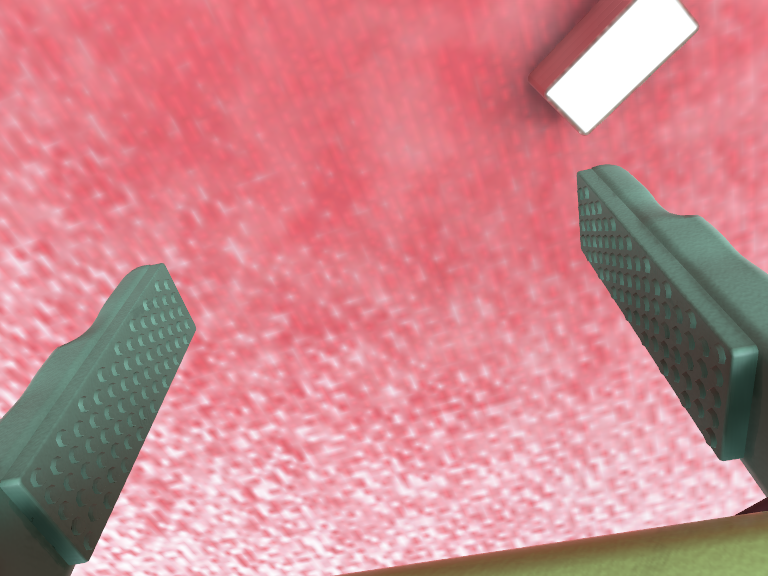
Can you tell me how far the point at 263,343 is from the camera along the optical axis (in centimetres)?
35.2

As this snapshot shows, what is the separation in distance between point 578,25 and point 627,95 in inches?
1.58

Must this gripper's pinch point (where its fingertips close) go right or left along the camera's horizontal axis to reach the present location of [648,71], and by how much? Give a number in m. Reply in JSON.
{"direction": "right", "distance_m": 0.113}

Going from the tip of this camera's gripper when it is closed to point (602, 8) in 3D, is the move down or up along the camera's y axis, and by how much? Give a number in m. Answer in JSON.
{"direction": "up", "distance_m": 0.111}

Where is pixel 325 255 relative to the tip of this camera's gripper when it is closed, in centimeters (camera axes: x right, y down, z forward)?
(-3.0, -1.0, 17.3)

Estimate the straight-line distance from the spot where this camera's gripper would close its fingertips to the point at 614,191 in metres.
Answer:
0.059

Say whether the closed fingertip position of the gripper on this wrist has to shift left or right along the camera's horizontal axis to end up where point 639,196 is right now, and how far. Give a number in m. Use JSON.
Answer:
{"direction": "right", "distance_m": 0.055}

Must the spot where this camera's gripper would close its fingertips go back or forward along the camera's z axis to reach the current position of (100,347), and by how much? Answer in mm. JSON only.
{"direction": "back", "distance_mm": 30}

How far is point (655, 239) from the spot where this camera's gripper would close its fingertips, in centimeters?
6.8

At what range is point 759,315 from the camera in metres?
0.079

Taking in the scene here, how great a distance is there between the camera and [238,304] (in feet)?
1.103

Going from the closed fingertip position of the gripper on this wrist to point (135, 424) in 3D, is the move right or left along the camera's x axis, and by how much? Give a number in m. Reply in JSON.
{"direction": "left", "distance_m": 0.049}

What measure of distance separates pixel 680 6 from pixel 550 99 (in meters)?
0.058

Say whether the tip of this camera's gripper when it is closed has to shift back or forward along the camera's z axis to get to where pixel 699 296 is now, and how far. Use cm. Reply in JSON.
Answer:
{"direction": "back", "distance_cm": 6.0}

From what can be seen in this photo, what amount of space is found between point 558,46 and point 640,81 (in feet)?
0.134

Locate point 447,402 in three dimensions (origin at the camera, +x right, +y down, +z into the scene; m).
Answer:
(0.043, 0.077, 0.380)

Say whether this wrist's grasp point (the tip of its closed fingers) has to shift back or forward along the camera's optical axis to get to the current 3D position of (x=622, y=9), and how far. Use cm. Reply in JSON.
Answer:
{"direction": "forward", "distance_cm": 7.9}

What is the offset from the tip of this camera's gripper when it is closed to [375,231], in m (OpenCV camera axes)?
(-0.002, -0.023, 0.166)

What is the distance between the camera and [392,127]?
0.281m

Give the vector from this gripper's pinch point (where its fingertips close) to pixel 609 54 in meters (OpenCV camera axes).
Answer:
(0.095, -0.087, 0.086)
